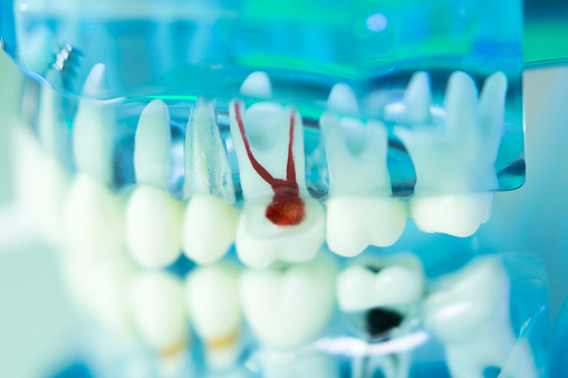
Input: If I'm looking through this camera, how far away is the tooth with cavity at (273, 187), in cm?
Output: 11.0 cm
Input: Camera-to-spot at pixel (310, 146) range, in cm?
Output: 10.7 cm
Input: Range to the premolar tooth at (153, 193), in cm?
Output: 11.5 cm
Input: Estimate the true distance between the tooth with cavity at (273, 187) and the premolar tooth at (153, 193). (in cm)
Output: 1.7 cm
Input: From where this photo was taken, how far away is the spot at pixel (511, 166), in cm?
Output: 10.6 cm
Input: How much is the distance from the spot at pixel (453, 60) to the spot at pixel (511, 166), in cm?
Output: 1.5 cm
